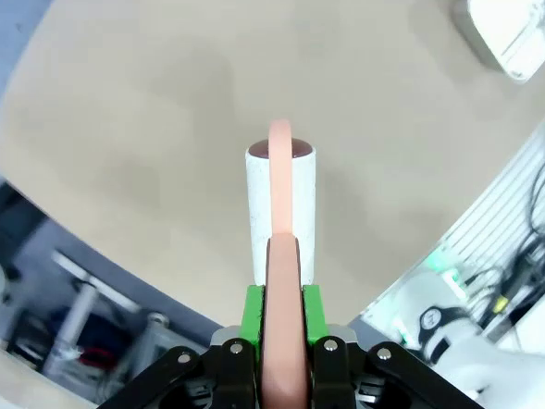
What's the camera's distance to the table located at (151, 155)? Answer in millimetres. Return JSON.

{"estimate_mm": 375}

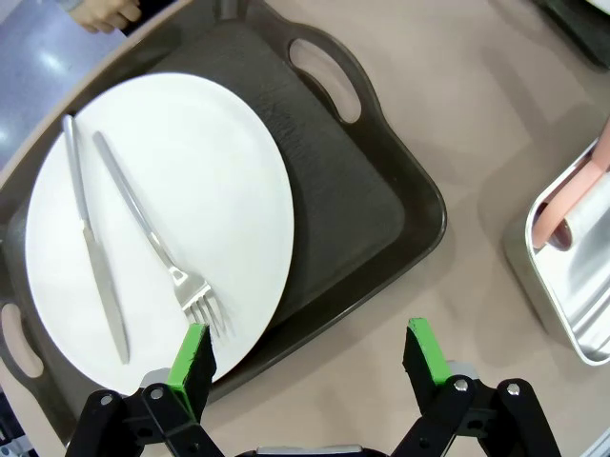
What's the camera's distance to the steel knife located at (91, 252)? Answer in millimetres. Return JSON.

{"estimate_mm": 247}

